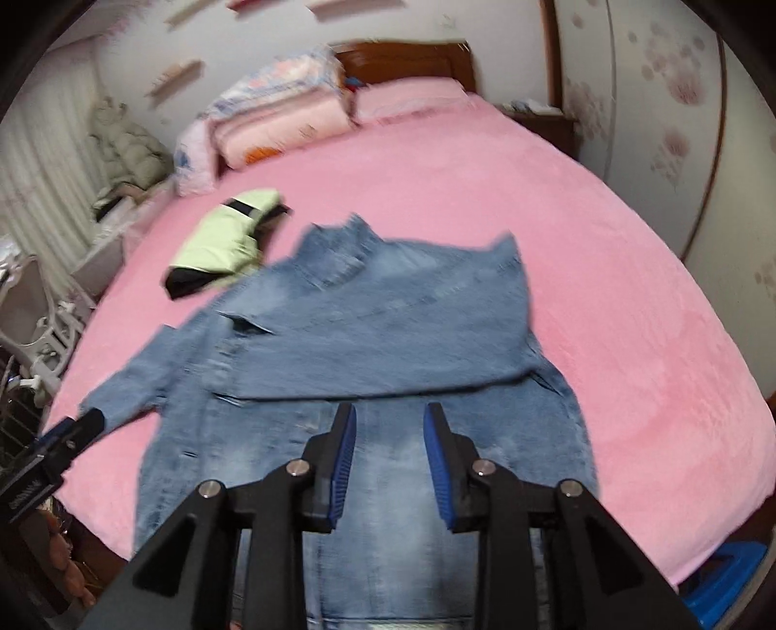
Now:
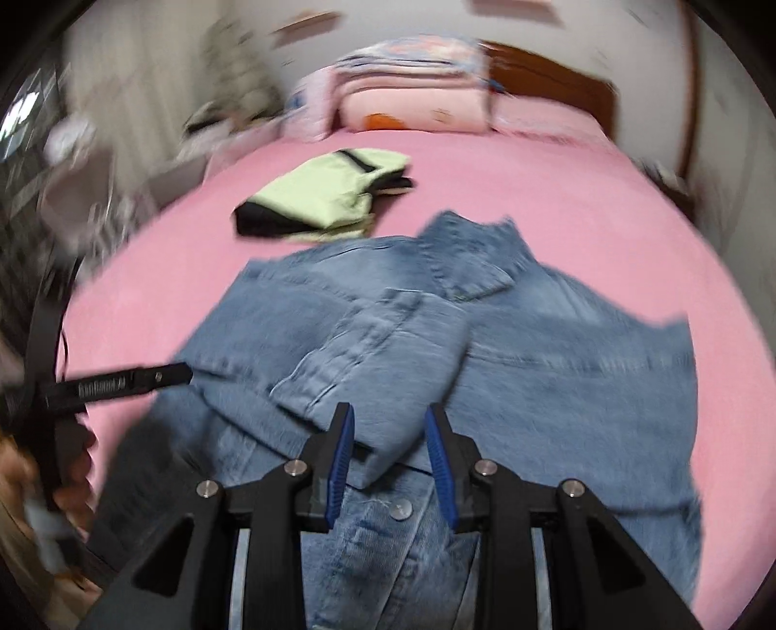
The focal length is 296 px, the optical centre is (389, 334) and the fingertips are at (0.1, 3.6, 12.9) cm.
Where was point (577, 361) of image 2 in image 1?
[413, 299]
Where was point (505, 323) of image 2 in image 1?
[357, 292]
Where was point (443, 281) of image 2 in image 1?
[313, 280]
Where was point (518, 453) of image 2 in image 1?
[371, 369]
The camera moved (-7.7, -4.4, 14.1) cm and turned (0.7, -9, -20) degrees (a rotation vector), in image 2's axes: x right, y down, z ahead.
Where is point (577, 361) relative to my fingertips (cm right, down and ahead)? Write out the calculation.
Same point in image 1: (413, 299)
Lens distortion: too large to triangulate
Depth ≈ 24.9 cm
Right of the camera ≈ 18.6 cm
Down from the camera ≈ 2.7 cm
Offset = (right, down, depth) − fingertips = (18.6, 2.7, 24.9) − (0.1, 3.6, 12.9) = (18.5, -0.9, 12.0) cm
Between the fingers? no
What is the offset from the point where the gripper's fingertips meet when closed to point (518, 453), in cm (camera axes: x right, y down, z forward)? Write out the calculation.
Same point in image 1: (371, 369)
Lens distortion: too large to triangulate
Depth ≈ 19.5 cm
Right of the camera ≈ 9.7 cm
Down from the camera ≈ 9.0 cm
Offset = (right, down, depth) − fingertips = (9.7, 9.0, 19.5) − (0.1, 3.6, 12.9) = (9.6, 5.4, 6.6) cm
Between the fingers? no
